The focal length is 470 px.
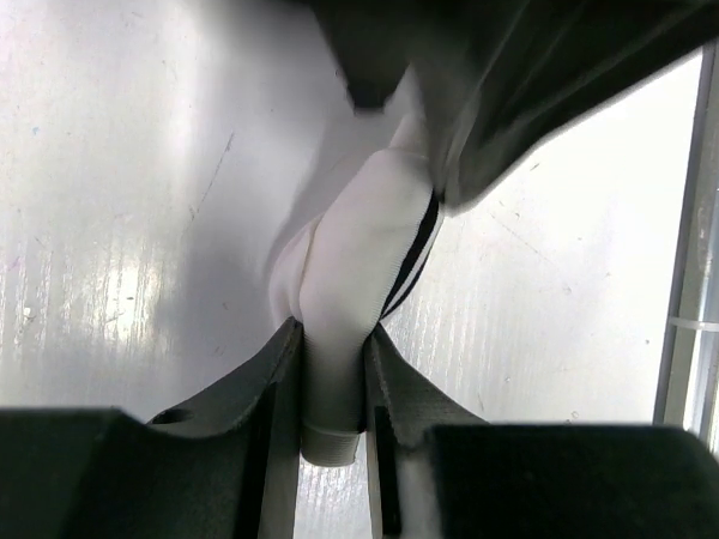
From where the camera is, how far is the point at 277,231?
15.2 cm

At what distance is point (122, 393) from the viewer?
0.463 feet

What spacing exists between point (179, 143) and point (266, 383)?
88 millimetres

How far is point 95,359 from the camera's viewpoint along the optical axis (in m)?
0.139

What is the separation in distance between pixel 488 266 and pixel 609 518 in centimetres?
15.0

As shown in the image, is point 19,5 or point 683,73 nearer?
point 19,5

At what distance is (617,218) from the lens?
7.57 inches

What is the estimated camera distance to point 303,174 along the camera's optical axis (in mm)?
154

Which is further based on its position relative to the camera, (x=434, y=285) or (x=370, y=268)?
(x=434, y=285)

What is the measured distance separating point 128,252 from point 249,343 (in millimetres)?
46

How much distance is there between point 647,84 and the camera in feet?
0.635

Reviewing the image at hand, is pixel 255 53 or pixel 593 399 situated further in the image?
pixel 593 399

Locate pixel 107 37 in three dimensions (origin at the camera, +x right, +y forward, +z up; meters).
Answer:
(-0.073, 0.135, 0.067)

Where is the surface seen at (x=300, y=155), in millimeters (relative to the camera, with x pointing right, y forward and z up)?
(-19, 153, 37)

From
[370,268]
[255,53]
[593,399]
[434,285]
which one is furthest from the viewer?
[593,399]

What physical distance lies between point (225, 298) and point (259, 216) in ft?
0.093

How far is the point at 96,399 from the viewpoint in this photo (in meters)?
0.139

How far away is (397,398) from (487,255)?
103 mm

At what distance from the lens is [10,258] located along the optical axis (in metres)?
0.131

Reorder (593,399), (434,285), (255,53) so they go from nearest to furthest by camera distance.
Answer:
(255,53), (434,285), (593,399)

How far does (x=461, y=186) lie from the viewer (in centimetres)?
12.2

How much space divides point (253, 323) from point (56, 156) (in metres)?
0.075

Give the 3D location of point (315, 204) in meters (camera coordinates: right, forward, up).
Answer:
(-0.014, 0.155, 0.022)
